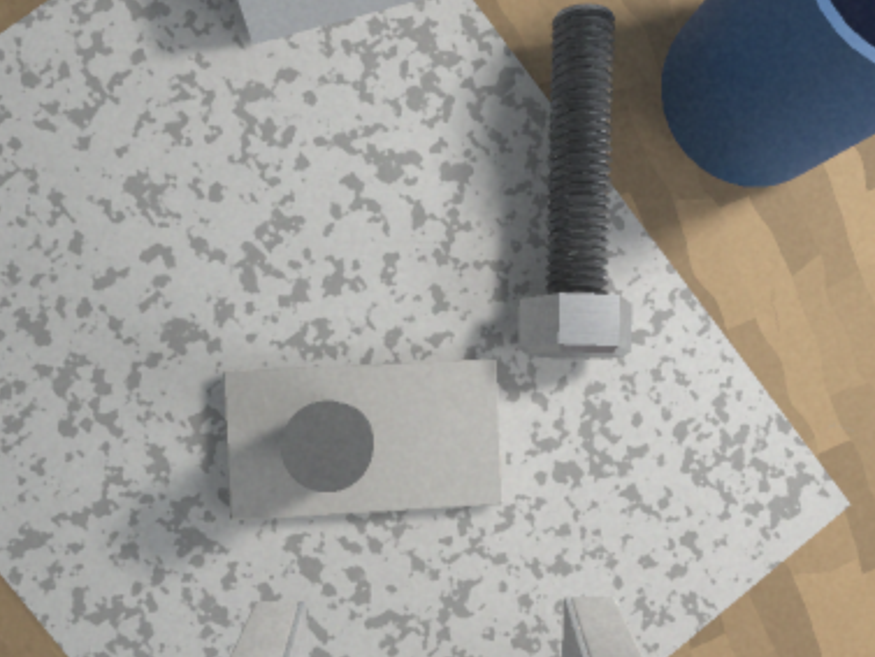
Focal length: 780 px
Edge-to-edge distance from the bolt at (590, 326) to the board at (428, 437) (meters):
0.009
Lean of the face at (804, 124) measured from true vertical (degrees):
0
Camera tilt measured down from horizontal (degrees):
82
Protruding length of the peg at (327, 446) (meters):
0.047
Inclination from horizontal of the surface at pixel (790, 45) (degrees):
90
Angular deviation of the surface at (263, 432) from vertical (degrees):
90
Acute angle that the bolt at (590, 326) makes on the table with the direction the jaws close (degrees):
88
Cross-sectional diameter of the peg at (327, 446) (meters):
0.023
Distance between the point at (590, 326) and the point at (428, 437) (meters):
0.061
